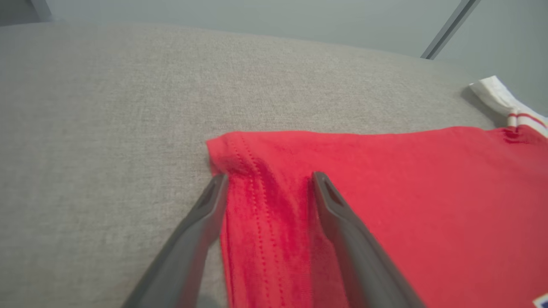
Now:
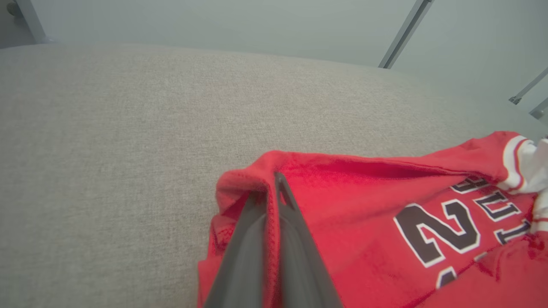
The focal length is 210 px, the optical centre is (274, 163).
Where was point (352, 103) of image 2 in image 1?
[437, 113]
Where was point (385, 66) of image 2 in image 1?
[428, 56]
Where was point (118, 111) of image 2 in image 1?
[132, 127]
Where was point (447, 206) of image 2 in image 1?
out of view
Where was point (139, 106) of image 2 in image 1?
[163, 118]
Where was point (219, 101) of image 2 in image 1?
[272, 109]
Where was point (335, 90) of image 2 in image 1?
[411, 93]
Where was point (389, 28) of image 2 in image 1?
[438, 12]
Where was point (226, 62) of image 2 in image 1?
[270, 51]
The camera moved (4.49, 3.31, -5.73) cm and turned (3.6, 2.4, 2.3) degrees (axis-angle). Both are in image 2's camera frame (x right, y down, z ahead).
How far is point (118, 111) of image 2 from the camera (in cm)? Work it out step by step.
Match in image 1: (132, 127)
Lens distortion: small
Without the rotation = (132, 127) rotated by (-3.6, -2.4, -2.3) degrees = (119, 146)
Parallax in y = 146 - 111 = 35 px
Pixels from centre = 146 - 163 = -17 px
Depth = (focal length * move down - pixels from centre * move ahead) / parallax = (210 * 3.31 - (-17) * (-5.73)) / 35 = (695.1 - 97.41) / 35 = 597.69 / 35 = 17.1 cm
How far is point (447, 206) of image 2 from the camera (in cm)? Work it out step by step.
Match in image 1: out of view, so can't triangulate
Depth by eye: about 17.1 cm
